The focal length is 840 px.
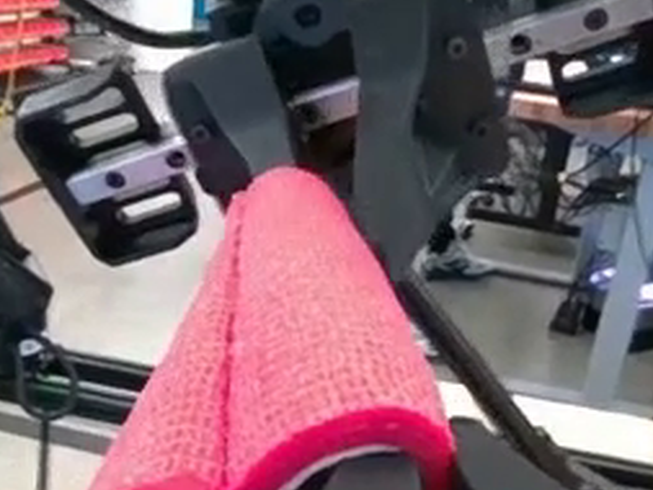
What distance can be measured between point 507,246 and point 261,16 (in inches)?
123.16

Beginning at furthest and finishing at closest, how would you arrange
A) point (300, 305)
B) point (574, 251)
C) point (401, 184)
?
point (574, 251) > point (401, 184) > point (300, 305)

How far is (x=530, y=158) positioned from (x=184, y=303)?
1.555 m

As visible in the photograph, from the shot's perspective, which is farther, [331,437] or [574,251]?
[574,251]

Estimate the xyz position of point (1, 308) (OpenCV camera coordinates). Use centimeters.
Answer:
(-25.1, 5.0, 65.3)

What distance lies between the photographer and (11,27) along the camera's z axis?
4.053 meters

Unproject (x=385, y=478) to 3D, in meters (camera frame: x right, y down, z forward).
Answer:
(0.006, 0.024, 0.084)

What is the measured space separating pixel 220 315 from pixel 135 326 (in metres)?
2.288

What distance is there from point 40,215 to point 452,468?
3.169 metres

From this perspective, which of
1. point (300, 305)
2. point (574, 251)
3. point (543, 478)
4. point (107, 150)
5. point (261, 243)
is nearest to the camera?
point (543, 478)

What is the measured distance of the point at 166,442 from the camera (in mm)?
105

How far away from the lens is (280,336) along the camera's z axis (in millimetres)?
113

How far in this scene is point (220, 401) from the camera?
0.110 m

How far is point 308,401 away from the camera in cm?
9.6

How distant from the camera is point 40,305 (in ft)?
2.199

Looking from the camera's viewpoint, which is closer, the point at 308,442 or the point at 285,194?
the point at 308,442

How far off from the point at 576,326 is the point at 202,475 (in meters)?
2.695

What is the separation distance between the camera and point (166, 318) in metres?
2.420

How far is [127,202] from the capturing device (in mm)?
250

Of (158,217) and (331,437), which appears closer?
(331,437)

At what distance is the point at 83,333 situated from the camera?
228.5 cm

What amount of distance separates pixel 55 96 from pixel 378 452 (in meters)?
0.184

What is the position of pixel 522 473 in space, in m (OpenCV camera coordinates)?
(0.021, 0.024, 0.086)
